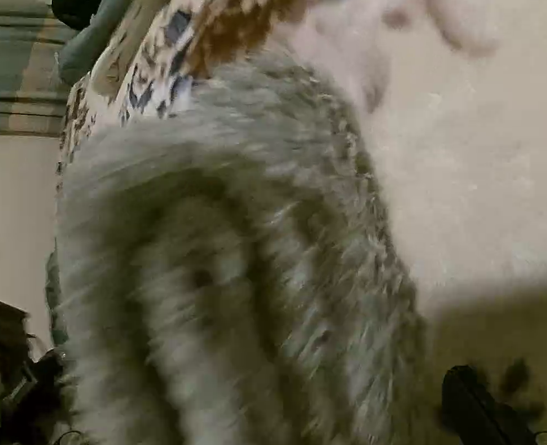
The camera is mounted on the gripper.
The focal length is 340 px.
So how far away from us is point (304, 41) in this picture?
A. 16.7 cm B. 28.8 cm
A.
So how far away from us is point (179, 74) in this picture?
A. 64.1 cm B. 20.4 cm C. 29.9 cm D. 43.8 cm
C.
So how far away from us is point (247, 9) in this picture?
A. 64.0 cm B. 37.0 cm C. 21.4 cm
C.
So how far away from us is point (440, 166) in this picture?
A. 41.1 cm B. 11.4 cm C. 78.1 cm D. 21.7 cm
B.
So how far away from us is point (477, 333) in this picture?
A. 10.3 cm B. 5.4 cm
A.
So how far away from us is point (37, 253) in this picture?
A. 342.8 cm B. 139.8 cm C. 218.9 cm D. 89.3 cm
B.
